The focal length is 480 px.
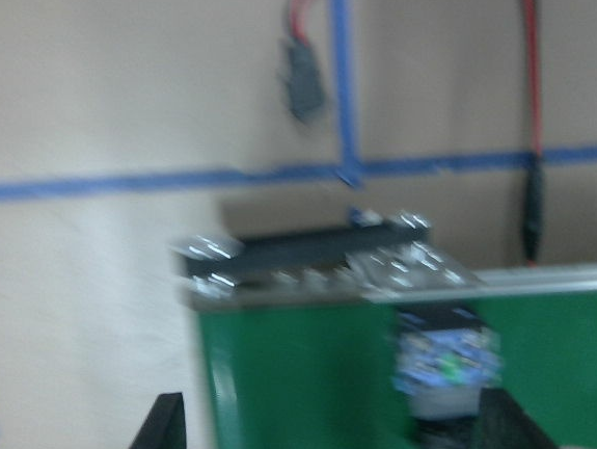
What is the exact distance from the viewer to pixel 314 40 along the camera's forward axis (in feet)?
0.825

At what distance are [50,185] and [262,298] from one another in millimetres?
140

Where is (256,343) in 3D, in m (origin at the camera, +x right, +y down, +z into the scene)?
(-0.019, 0.054, 0.216)

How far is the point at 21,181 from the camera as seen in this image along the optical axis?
259 millimetres

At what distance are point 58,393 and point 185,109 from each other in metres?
0.189

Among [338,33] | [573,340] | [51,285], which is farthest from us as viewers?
[51,285]

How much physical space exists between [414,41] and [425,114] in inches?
1.52

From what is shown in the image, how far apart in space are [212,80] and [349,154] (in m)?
0.083

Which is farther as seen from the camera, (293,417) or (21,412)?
(21,412)

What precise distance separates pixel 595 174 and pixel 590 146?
0.017 metres

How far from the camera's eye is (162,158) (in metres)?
0.261

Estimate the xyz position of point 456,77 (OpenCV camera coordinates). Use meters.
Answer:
(0.085, -0.079, 0.261)

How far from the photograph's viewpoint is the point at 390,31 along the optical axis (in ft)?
0.831

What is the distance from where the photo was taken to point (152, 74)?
0.250 meters

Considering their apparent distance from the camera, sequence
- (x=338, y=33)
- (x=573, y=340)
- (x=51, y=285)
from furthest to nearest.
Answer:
1. (x=51, y=285)
2. (x=338, y=33)
3. (x=573, y=340)

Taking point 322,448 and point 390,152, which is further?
point 390,152

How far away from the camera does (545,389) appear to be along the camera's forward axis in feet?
0.753

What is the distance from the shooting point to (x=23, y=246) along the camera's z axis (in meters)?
0.267

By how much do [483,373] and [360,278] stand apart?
0.070 meters

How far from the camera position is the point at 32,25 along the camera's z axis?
24.1cm

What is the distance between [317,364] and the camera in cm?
22.0

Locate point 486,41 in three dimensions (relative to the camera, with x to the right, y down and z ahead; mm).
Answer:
(100, -97, 258)

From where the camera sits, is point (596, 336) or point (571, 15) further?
point (571, 15)
